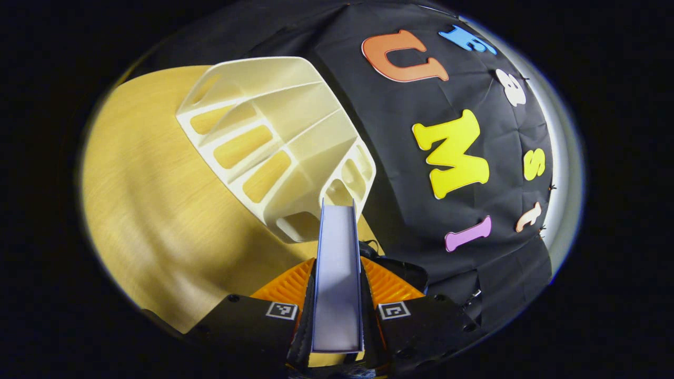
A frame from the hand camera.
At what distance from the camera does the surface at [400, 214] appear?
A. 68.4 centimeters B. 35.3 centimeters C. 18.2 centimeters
A

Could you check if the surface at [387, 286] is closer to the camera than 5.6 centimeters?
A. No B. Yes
A

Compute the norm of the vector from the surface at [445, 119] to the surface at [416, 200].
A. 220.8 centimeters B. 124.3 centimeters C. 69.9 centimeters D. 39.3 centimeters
D

